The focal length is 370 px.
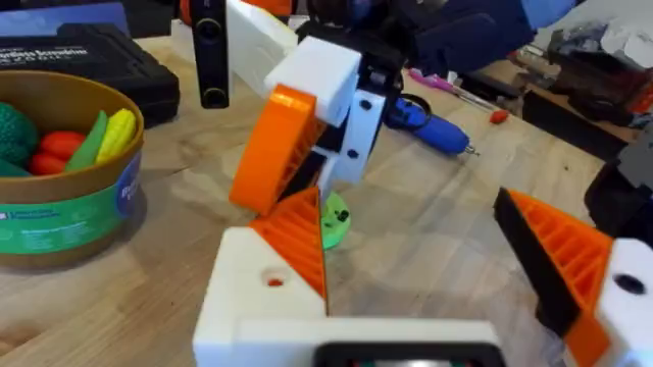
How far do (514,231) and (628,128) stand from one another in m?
1.926

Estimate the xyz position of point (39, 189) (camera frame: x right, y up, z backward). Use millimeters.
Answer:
(-170, -1, -222)

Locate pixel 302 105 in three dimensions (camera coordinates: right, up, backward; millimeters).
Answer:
(-8, 32, -147)

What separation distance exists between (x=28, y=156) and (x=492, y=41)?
0.356 meters

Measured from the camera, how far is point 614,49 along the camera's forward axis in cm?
169.4

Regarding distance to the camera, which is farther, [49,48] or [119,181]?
[49,48]

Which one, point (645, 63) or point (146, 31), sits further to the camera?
point (146, 31)

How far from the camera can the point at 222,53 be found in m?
0.308

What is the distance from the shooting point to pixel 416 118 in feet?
1.997

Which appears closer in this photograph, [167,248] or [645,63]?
[167,248]

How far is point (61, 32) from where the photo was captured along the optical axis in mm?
445

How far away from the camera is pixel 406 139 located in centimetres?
61.5

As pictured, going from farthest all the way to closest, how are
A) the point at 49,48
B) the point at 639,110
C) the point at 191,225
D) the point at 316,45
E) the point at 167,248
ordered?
the point at 639,110, the point at 49,48, the point at 191,225, the point at 167,248, the point at 316,45

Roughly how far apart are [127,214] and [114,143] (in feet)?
0.200

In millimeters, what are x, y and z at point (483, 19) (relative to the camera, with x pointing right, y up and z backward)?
(115, 121, -267)

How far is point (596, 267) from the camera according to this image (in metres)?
0.117

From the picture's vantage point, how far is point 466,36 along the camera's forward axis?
278mm

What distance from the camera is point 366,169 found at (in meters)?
0.509

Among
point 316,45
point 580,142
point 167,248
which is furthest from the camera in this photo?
point 580,142

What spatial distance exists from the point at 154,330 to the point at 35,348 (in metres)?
0.070

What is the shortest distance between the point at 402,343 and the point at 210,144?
16.45 inches

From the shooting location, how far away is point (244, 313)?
0.299ft

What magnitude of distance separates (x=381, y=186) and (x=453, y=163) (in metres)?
0.174
